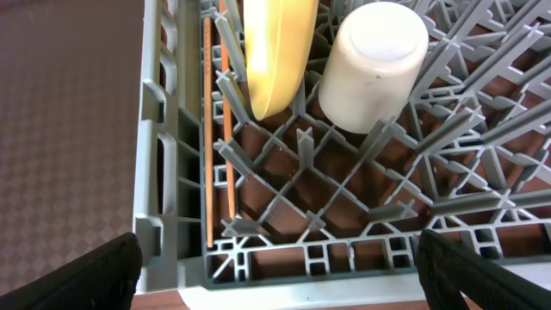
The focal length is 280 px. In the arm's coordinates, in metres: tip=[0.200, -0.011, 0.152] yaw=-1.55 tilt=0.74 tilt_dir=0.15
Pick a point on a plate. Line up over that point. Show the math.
Plate: at (275, 52)
Where the gripper would land: (295, 247)
Offset right in the image ≈ 0.000 m
Offset up in the image ≈ 0.096 m
Image right, in the arm's axes = (cos(yaw), sin(yaw)) = (cos(-1.55), sin(-1.55)) = (0.021, -1.000)
Image up, in the arm's axes = (-sin(yaw), cos(yaw)) = (1.000, 0.021)
Move = offset right · image right + offset up · image up = 0.000 · (0.021, -1.000) + 0.096 · (1.000, 0.021) = (0.096, 0.002) m
Target = tip + move = (0.200, -0.011) + (0.096, 0.002) = (0.296, -0.009) m
Length of the move = √(0.096² + 0.002²) = 0.096 m
Lined up to begin with (within 0.02 m)? 0.096 ≥ 0.02, so no
